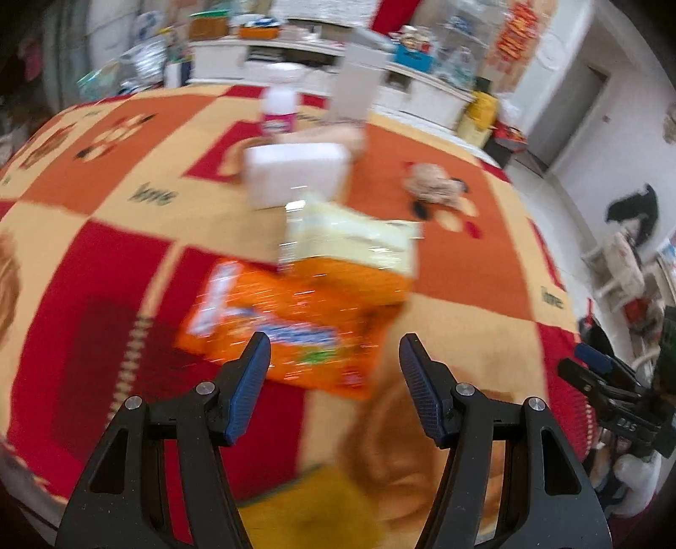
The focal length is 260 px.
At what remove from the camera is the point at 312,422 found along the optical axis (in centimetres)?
15.1

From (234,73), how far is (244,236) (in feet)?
5.82

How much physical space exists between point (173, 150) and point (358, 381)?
0.34 metres

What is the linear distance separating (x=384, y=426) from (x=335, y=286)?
105 mm

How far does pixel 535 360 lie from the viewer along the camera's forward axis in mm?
217

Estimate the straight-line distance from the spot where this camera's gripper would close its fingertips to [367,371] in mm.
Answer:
51

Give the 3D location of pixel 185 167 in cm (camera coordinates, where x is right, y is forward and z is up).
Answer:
(-17.4, 25.0, 12.8)

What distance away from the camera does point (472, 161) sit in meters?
0.44

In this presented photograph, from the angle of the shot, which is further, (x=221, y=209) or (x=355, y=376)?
(x=221, y=209)

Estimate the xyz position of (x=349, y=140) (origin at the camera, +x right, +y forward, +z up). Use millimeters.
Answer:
(15, 242, 139)

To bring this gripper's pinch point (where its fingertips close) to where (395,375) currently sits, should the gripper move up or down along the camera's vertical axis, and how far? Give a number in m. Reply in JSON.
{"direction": "down", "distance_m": 0.039}

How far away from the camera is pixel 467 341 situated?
8.30 inches

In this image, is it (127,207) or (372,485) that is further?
(127,207)

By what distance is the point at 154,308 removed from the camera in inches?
6.46

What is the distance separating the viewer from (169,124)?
296 millimetres

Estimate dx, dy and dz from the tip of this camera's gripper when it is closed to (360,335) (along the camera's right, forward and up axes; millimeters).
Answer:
(17, 40, -5)

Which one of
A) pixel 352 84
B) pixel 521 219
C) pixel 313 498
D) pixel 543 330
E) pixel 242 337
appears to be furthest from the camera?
pixel 521 219

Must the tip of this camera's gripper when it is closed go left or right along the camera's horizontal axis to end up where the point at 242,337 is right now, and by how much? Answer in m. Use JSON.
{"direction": "left", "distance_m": 0.061}

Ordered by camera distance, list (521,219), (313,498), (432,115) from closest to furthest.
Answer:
(313,498)
(521,219)
(432,115)

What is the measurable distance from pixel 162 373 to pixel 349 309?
139mm

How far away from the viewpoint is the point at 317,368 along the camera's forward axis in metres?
0.17

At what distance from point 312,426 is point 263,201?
192 mm

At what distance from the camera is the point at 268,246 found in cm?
21.9

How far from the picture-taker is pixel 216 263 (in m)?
0.20

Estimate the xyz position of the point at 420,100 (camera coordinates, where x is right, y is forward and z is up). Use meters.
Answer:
(0.563, 1.367, 1.159)

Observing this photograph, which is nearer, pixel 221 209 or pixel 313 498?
pixel 313 498

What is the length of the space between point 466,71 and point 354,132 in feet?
5.39
